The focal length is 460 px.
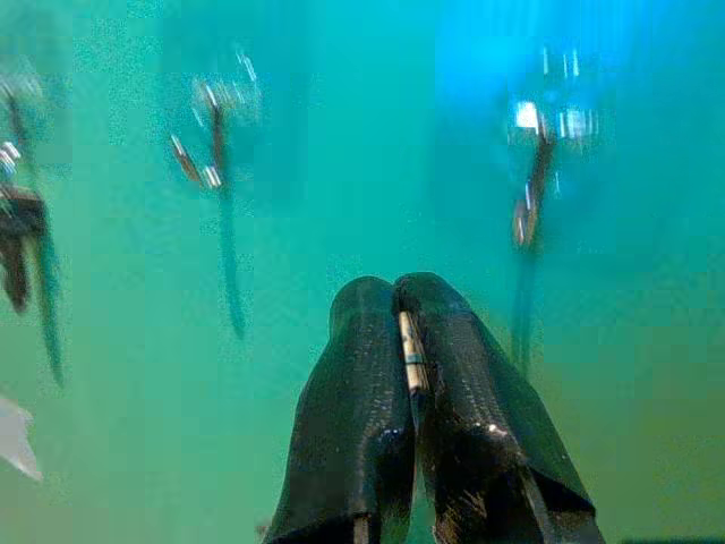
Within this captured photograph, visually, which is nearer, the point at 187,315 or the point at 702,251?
the point at 702,251

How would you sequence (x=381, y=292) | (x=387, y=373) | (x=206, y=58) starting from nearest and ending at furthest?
(x=387, y=373) → (x=381, y=292) → (x=206, y=58)

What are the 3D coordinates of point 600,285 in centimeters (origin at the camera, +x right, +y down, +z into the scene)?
(5.4, 0.4, 10.5)

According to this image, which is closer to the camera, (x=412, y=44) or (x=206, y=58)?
(x=412, y=44)

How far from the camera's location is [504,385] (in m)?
0.07

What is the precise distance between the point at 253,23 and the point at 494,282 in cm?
10.4

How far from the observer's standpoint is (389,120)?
0.12 meters

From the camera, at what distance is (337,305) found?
0.298 feet

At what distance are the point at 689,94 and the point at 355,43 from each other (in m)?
0.08

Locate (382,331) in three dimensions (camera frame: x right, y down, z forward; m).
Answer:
(0.003, 0.010, 0.074)

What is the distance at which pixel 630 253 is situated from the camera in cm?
10.1

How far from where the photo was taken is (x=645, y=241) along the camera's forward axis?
9.9cm

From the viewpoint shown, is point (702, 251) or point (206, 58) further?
point (206, 58)

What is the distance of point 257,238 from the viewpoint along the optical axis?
156 mm

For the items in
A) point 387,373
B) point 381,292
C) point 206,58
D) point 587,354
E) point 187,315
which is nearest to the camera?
point 387,373

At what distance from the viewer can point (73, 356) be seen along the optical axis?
233 mm

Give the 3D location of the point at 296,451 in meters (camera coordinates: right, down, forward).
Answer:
(-0.009, 0.025, 0.062)

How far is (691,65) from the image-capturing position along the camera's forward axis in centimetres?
9.1

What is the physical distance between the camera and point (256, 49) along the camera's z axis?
0.457ft

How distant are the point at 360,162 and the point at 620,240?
0.224 ft

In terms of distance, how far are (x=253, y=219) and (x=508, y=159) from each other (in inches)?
3.37

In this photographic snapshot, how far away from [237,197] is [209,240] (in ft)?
0.07
